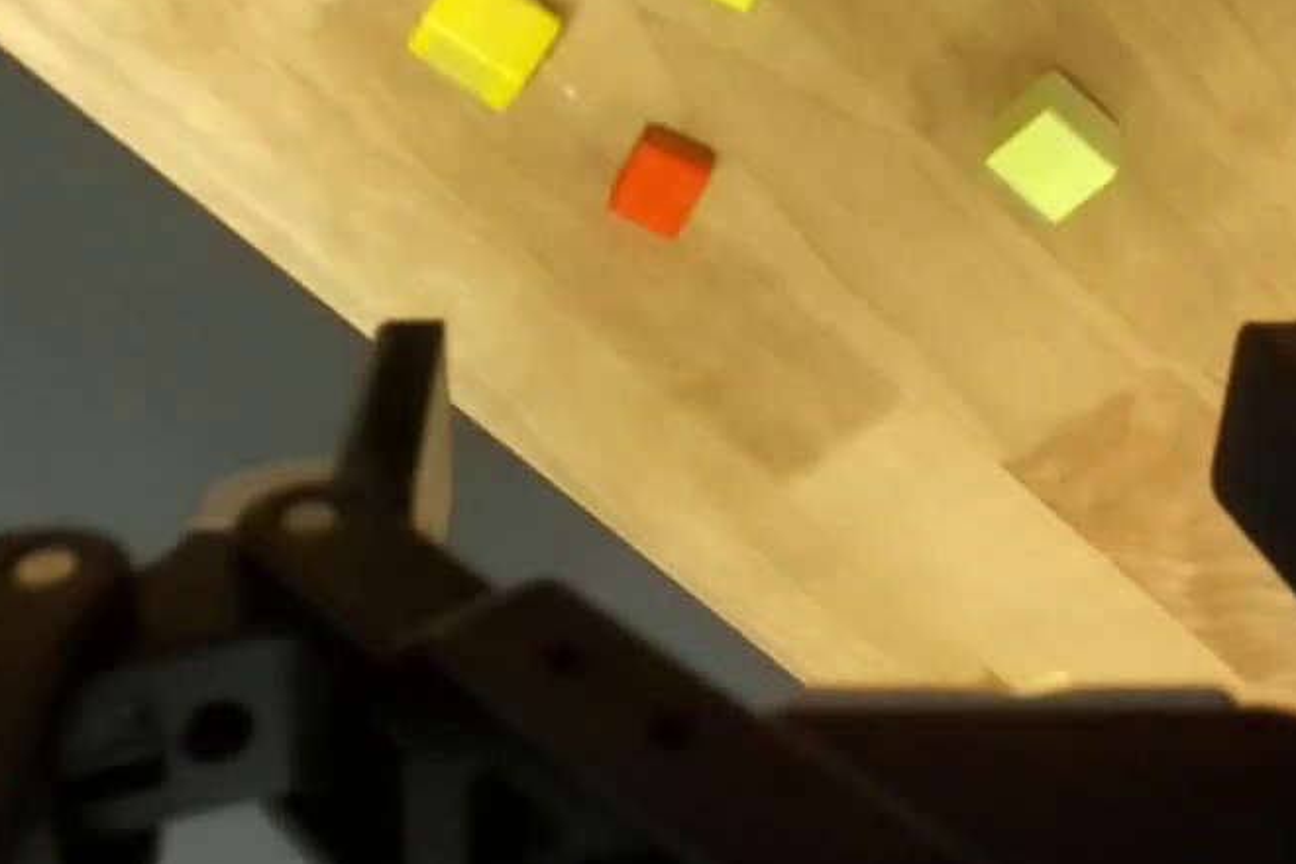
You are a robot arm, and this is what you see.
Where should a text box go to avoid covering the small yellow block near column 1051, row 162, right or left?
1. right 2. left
2.
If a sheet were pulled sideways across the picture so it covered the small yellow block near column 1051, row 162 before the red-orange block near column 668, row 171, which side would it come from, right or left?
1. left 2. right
2.
